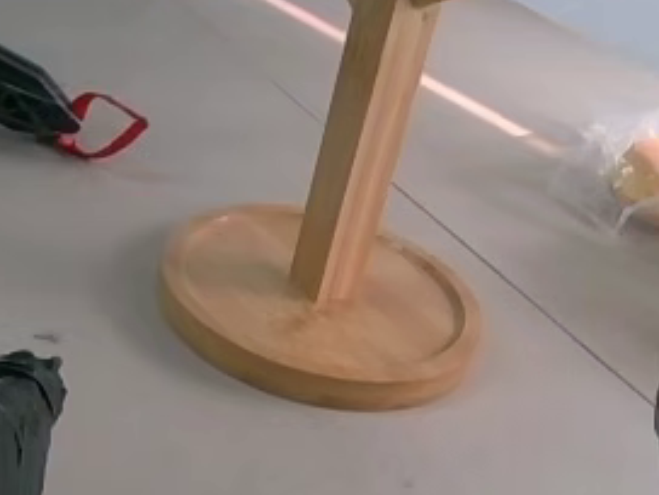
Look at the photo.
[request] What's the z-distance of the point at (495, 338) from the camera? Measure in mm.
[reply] 380mm
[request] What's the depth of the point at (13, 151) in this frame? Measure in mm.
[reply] 421mm
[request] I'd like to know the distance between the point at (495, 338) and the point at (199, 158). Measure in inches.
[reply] 6.7in
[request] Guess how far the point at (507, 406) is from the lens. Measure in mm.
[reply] 339mm
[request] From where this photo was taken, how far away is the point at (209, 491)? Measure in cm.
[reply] 26.4cm
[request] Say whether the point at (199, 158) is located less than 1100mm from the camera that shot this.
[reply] yes
